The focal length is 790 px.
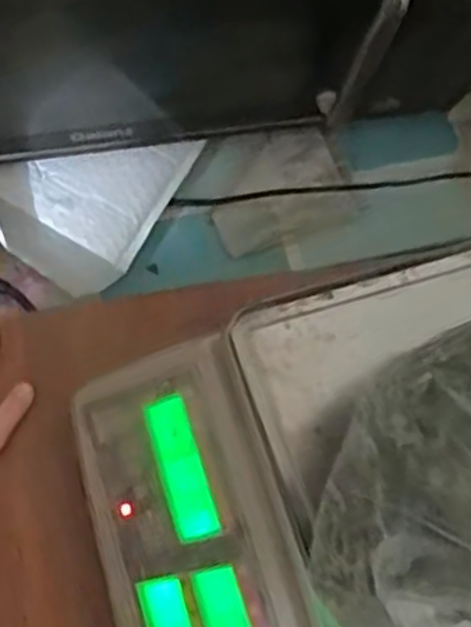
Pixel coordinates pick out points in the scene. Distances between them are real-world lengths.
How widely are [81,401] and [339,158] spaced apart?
30.1 centimetres

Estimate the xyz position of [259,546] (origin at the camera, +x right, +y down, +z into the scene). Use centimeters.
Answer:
(1.0, 10.5, 36.8)

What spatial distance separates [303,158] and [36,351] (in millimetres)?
257

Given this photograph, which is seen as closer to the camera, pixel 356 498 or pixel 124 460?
pixel 356 498

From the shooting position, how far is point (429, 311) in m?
0.383

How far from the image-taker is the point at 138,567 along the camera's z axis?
0.392 meters

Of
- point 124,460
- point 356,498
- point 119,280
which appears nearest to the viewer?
point 356,498

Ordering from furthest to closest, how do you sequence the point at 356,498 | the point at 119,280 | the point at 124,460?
the point at 119,280 > the point at 124,460 > the point at 356,498

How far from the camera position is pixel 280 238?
0.586 m

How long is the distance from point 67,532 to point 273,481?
0.160 metres

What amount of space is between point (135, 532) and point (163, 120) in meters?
0.286

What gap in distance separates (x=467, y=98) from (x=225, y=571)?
0.398m

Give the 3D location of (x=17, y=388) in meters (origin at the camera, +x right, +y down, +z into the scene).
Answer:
(-0.131, 0.045, 0.464)

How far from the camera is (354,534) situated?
0.299 m

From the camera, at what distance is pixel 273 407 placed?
1.171 ft

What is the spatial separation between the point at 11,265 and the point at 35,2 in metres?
0.224

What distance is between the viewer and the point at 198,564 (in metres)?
0.379

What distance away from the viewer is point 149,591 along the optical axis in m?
0.391

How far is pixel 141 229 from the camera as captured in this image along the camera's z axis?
566 mm

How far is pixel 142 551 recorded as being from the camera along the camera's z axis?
39.2 centimetres

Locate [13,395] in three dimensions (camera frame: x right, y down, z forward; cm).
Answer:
(-13.3, 4.9, 45.9)
